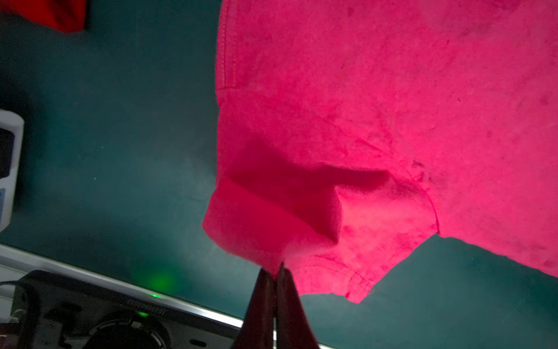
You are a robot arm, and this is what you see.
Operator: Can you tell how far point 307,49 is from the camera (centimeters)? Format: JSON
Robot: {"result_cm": 13.6}
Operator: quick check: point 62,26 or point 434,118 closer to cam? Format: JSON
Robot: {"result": "point 62,26"}
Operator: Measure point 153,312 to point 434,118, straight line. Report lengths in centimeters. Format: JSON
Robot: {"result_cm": 27.9}
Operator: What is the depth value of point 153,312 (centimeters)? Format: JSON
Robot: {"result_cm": 17.3}
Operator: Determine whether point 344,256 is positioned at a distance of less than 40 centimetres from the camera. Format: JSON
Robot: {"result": true}
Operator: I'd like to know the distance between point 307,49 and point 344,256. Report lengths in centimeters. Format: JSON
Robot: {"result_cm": 15.8}
